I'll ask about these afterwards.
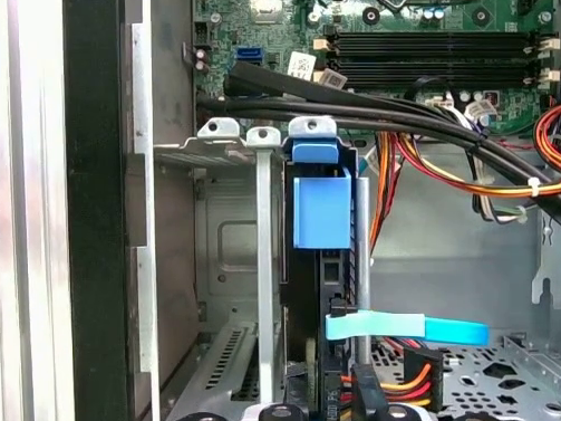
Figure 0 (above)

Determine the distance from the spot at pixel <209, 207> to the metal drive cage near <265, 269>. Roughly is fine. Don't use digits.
Sixteen centimetres.
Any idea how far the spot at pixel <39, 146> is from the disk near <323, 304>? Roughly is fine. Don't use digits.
Twenty-six centimetres.
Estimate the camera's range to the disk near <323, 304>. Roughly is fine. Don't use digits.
Seventeen centimetres.
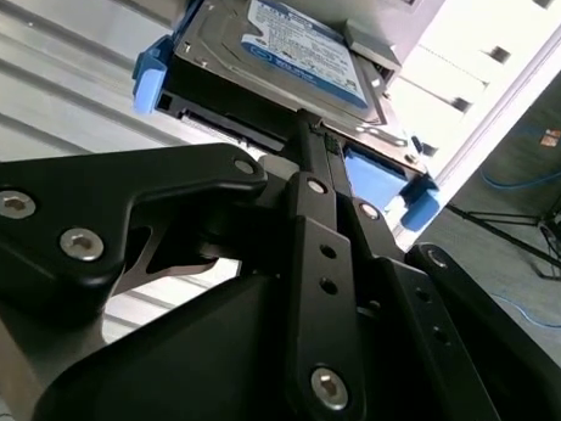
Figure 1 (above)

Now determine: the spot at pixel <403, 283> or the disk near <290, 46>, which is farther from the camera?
The disk near <290, 46>.
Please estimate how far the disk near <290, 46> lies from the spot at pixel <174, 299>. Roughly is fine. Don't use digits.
Twenty-nine centimetres.
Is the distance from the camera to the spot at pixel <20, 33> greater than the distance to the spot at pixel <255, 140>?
Yep.
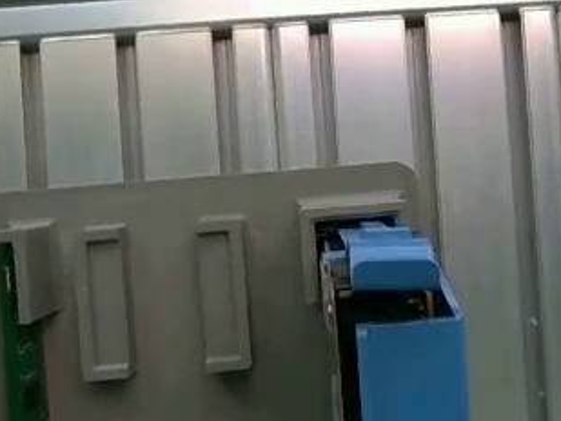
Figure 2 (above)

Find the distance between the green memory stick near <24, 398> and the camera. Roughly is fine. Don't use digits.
Twenty-eight centimetres.
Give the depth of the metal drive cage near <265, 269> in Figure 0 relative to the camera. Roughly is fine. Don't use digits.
Seventeen centimetres.
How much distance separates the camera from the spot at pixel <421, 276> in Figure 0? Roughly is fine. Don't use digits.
Thirty-two centimetres.
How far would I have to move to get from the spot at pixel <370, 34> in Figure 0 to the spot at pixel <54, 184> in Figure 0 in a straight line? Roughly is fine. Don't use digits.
Twenty-five centimetres.
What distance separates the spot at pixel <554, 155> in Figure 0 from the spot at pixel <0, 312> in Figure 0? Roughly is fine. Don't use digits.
Thirty-nine centimetres.
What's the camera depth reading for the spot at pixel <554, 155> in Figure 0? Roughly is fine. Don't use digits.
Twenty-five centimetres.
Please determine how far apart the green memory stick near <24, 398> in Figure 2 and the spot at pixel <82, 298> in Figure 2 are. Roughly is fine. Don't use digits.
Four centimetres.
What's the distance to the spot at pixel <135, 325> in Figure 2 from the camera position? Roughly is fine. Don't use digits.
Twenty-nine centimetres.
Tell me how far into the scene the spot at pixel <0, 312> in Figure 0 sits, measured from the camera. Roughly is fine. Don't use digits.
Thirty-three centimetres.
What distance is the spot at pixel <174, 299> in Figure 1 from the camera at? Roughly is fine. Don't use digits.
Forty-three centimetres.
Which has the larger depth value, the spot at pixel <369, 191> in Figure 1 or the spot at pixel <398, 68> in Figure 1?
The spot at pixel <398, 68> in Figure 1.
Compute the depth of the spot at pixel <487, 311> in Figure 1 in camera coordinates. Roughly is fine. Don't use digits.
Eleven centimetres.
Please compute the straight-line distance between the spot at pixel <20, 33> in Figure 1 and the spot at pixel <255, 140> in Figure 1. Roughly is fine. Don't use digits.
Twenty-two centimetres.
